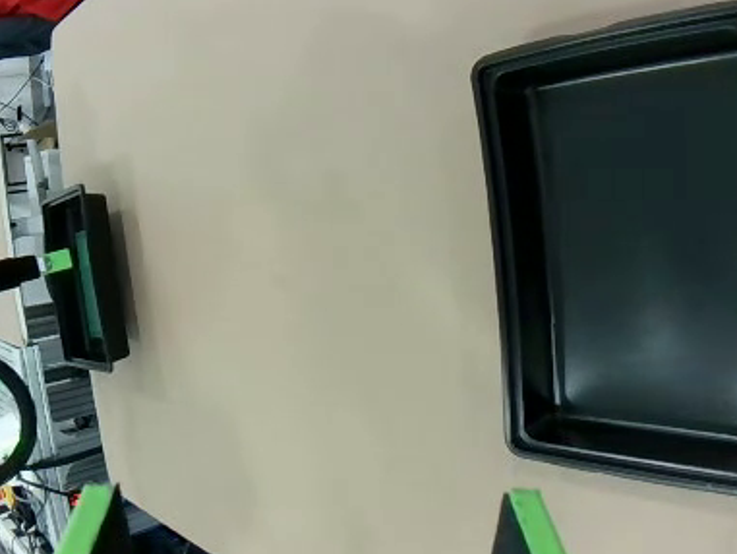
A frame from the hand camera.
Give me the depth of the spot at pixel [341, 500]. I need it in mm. Close to 484 millimetres.
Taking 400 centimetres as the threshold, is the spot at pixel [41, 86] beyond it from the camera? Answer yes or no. No
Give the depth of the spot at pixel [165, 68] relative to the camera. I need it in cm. I'd estimate 57.0 centimetres.
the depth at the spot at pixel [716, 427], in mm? Depth: 279 millimetres.
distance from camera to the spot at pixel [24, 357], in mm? That's 1596 millimetres.
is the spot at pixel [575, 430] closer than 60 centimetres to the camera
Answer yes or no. Yes
